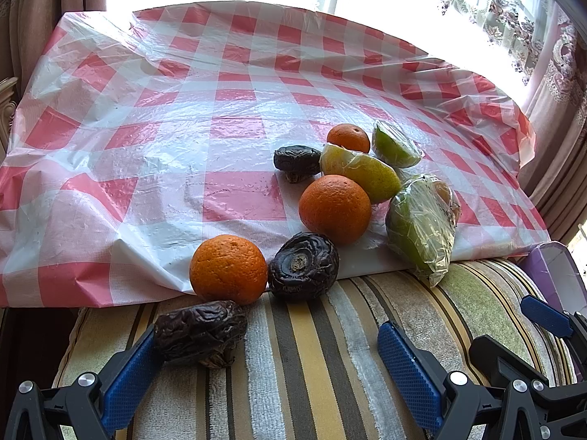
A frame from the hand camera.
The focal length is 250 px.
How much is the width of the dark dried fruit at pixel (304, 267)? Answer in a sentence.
The estimated width of the dark dried fruit at pixel (304, 267) is 0.036m.
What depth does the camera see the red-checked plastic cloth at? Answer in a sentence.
The camera is separated from the red-checked plastic cloth by 0.237m.
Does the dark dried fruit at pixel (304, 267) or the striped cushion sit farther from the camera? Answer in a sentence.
Out of the dark dried fruit at pixel (304, 267) and the striped cushion, the one further from the camera is the dark dried fruit.
